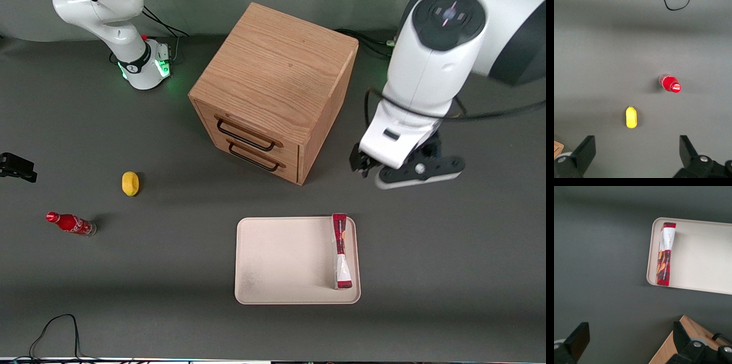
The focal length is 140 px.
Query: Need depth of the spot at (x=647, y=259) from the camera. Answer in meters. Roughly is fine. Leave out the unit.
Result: 0.58
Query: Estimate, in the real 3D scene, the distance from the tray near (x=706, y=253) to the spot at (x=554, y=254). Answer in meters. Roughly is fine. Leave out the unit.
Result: 0.63
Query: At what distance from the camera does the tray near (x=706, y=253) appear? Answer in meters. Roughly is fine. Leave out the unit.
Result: 0.56
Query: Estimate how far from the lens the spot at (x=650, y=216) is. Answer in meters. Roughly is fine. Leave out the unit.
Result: 0.57
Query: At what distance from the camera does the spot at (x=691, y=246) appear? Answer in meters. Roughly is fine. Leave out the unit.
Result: 0.56
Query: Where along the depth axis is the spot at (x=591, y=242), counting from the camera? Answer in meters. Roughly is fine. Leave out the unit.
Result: 0.59
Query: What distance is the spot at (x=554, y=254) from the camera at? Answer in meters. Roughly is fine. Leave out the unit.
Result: 0.61
